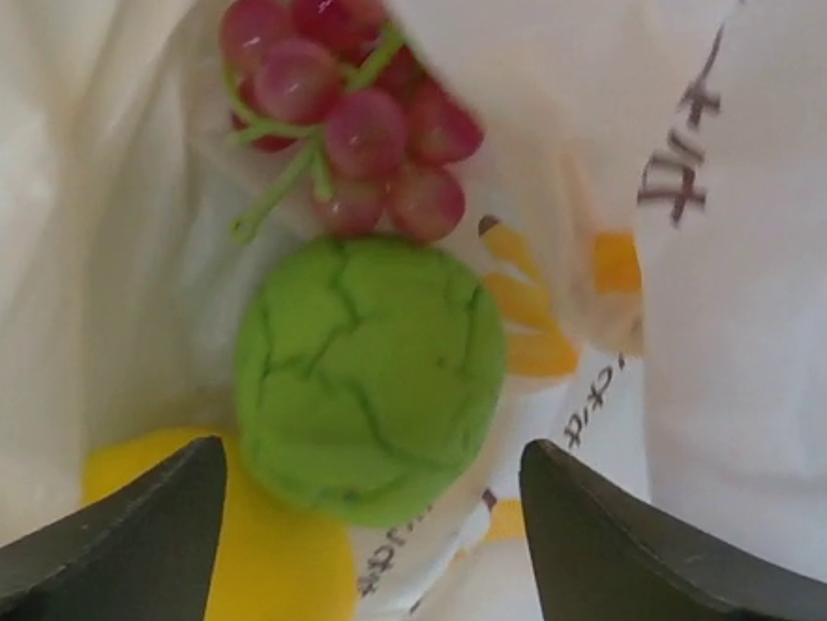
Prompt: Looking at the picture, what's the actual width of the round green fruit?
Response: Just about 6.7 cm.

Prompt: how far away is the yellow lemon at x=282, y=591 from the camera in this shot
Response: Looks like 19.6 cm.

